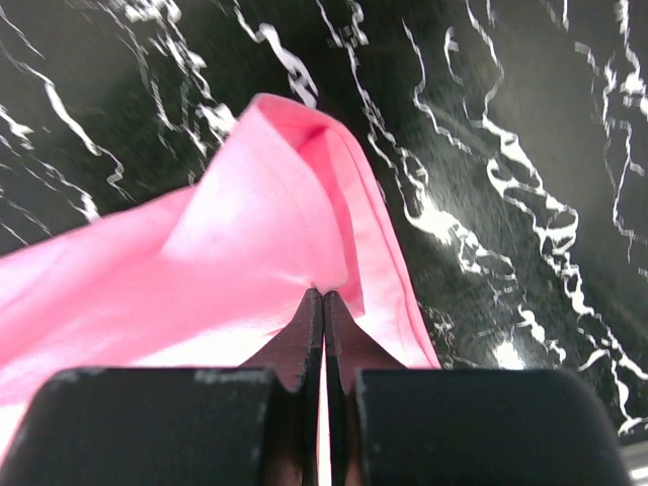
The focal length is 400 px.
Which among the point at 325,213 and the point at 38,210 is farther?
the point at 38,210

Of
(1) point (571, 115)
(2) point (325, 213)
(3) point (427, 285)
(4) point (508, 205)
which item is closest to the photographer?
(2) point (325, 213)

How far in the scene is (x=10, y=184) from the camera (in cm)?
28.0

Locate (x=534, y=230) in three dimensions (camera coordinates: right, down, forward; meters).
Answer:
(0.131, -0.011, 0.251)

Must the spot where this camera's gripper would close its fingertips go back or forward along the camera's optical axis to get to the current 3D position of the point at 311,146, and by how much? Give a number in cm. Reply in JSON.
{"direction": "forward", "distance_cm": 9.0}

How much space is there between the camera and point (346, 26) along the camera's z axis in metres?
0.217

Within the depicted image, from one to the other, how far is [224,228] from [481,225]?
0.160 meters

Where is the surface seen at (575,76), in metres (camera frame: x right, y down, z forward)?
(0.135, -0.093, 0.214)

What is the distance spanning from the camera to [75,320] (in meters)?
0.270

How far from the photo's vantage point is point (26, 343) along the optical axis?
28.2 cm

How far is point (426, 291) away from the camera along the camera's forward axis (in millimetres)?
277

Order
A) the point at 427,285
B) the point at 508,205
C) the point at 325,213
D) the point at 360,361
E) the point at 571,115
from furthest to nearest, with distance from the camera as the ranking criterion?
1. the point at 427,285
2. the point at 508,205
3. the point at 571,115
4. the point at 325,213
5. the point at 360,361

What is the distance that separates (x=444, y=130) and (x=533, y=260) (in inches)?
4.16

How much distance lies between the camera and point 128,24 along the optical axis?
0.229 m

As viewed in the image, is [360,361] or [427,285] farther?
[427,285]

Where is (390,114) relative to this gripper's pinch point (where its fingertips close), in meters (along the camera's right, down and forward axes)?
(0.038, -0.097, 0.084)

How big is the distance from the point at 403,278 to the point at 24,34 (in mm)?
281

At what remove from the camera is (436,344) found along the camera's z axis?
295 mm

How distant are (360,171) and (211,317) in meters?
0.127

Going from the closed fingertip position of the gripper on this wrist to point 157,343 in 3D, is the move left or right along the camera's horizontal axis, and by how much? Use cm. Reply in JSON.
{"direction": "left", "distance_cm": 10.5}

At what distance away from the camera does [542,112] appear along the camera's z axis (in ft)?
0.732

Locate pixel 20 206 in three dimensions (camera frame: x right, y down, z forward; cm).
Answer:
(-22.5, -3.0, 28.6)

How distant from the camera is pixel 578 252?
254 millimetres

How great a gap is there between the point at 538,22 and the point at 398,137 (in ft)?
0.300

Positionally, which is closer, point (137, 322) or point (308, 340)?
point (308, 340)

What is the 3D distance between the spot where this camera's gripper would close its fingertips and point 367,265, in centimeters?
12.0

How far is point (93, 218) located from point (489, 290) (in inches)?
11.23
